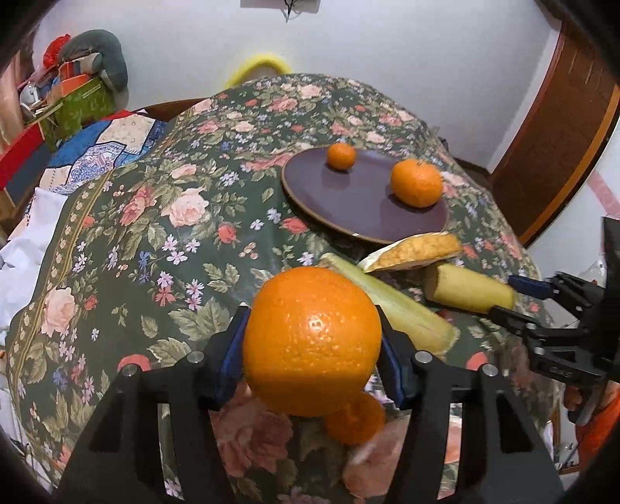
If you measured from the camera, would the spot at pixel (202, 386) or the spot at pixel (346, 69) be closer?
The spot at pixel (202, 386).
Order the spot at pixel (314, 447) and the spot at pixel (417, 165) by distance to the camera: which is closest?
The spot at pixel (314, 447).
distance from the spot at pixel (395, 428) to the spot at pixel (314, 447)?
4.7 cm.
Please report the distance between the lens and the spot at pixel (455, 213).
26.7 cm.
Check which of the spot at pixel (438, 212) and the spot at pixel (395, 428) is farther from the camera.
The spot at pixel (438, 212).
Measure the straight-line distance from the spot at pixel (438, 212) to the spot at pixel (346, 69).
131.0 cm.
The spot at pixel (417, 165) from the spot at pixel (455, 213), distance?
8.9 cm.
